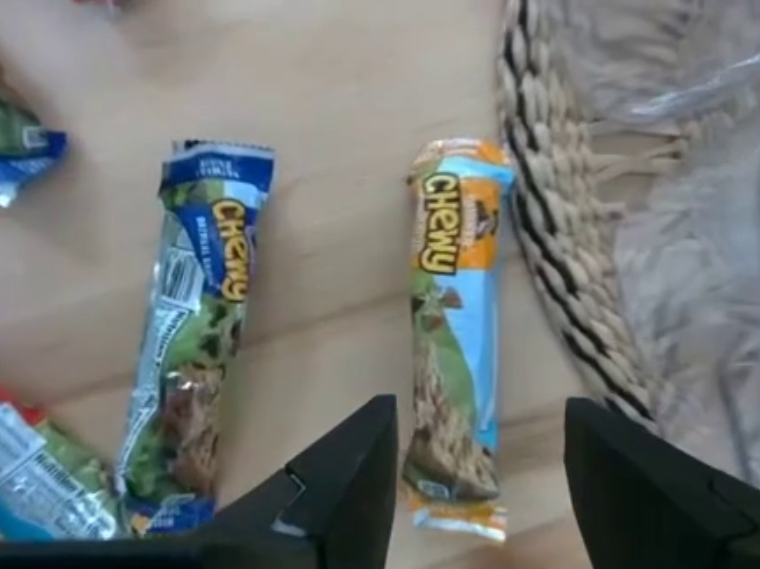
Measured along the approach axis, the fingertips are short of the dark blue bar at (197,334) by 0.076 m.
